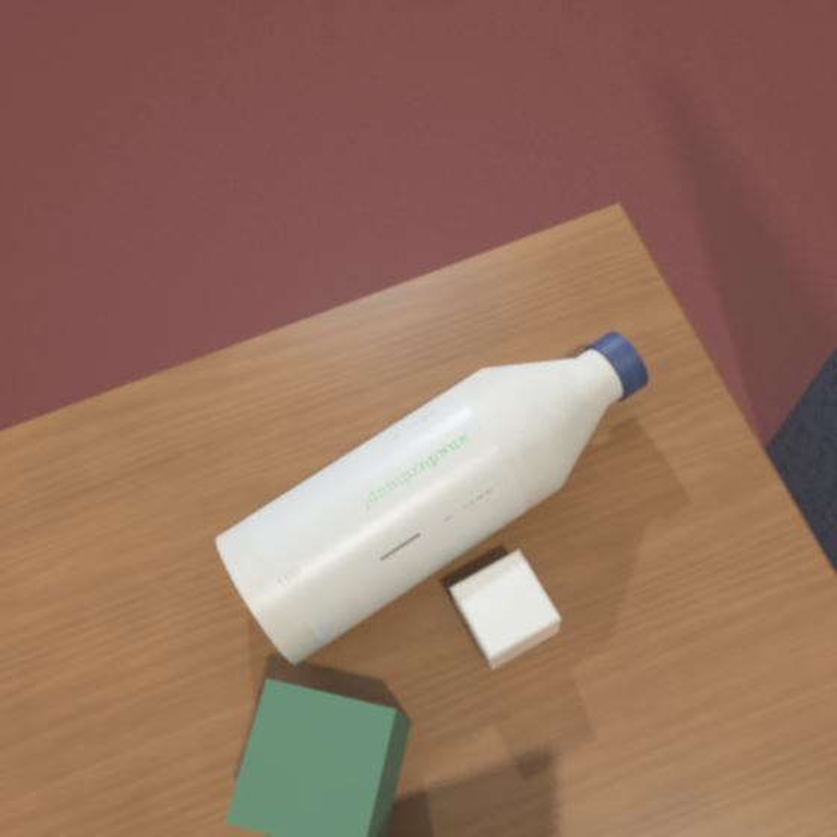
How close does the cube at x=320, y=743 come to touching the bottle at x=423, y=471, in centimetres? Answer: 0.9
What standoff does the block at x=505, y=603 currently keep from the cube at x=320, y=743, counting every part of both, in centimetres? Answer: 4.1
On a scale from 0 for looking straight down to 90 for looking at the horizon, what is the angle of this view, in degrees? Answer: 24
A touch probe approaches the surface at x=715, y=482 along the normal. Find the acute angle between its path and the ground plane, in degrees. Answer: 90
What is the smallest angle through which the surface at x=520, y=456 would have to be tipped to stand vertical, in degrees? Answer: 53
